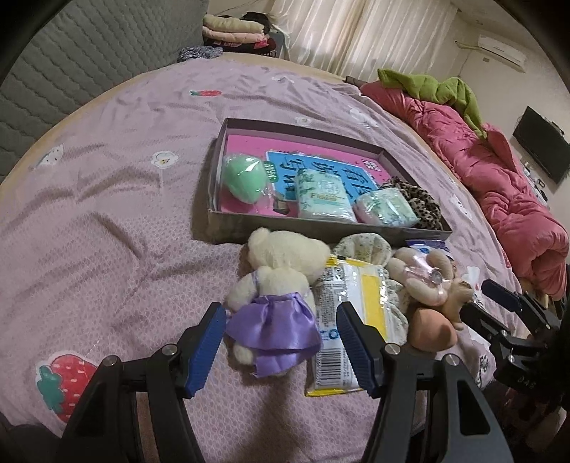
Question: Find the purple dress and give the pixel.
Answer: (x=276, y=323)

